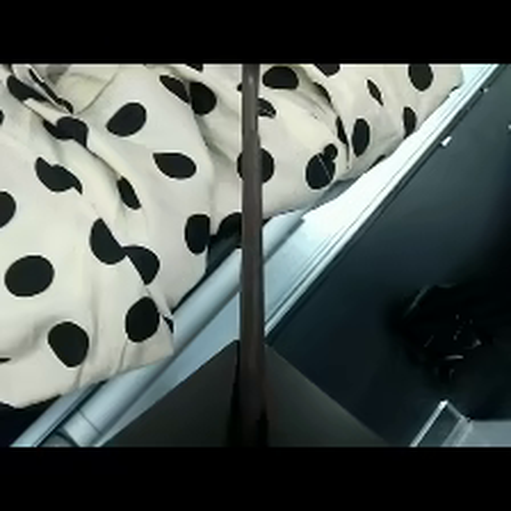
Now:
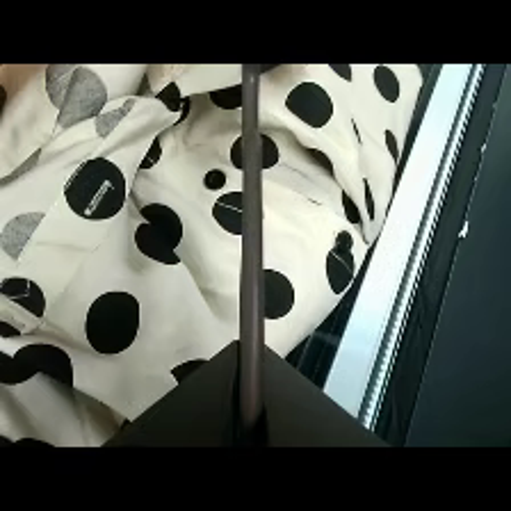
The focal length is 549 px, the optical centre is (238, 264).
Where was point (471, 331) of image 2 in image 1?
[417, 215]
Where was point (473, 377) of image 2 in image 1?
[408, 246]
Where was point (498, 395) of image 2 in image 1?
[425, 264]
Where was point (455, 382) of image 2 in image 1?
[391, 244]
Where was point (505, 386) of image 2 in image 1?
[433, 260]
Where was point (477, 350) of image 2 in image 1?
[418, 229]
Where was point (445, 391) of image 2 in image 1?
[381, 248]
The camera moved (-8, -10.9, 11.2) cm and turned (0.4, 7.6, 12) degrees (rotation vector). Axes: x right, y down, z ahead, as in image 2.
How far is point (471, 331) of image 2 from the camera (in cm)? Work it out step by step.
Same point in image 1: (417, 215)
Lens distortion: small
With the camera's turn undone = (417, 215) rotated by (-0.4, -7.6, -12) degrees = (327, 193)
Shift in x = 327 - 471 = -144 px
Pixels from centre = 327 - 238 = 89 px
Depth = (focal length × move right - pixels from centre × move ahead) / shift = (549 × (-8) - 89 × 11.2) / (-144) = (-4392 - 996.8) / (-144) = -5388.8 / (-144) = 37.4 cm
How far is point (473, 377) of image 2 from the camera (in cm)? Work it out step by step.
Same point in image 1: (408, 246)
Lens distortion: small
With the camera's turn undone = (408, 246) rotated by (-0.4, -7.6, -12) degrees = (325, 224)
Shift in y = 224 - 377 = -153 px
Pixels from centre = 224 - 264 = -40 px
Depth = (focal length × move down - pixels from centre × move ahead) / shift = (549 × (-10.9) - (-40) × 11.2) / (-153) = (-5984.1 - (-448)) / (-153) = -5536.1 / (-153) = 36.2 cm
